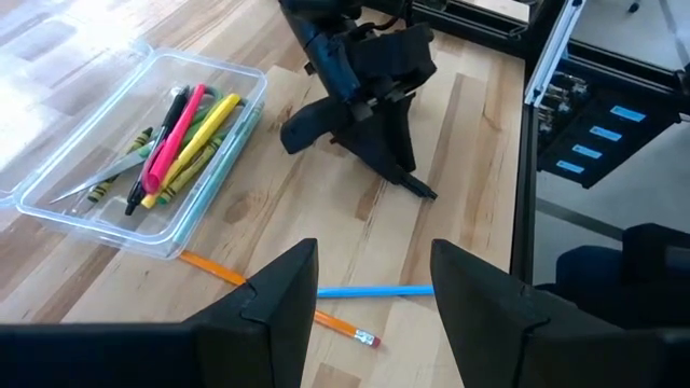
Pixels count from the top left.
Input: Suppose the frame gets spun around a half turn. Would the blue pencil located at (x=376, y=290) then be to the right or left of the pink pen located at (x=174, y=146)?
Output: left
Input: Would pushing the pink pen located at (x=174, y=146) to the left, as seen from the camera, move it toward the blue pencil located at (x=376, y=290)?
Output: no
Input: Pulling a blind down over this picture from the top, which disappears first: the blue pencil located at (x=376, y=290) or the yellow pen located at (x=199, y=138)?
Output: the yellow pen
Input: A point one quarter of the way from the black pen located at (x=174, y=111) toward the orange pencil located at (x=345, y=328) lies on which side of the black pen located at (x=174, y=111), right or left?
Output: right
